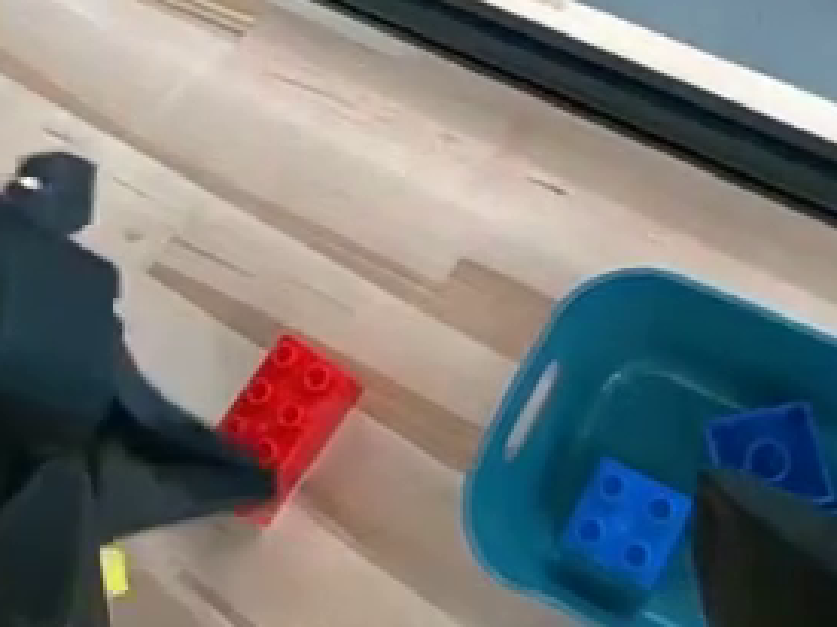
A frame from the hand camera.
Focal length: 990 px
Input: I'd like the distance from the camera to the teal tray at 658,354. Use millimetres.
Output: It's 335mm away.
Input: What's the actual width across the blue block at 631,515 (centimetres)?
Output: Maybe 3.1cm.
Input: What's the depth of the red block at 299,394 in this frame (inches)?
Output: I'd say 14.1in.
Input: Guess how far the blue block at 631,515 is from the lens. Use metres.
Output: The depth is 0.310m.
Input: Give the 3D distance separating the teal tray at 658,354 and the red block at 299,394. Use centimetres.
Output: It's about 12.7cm.
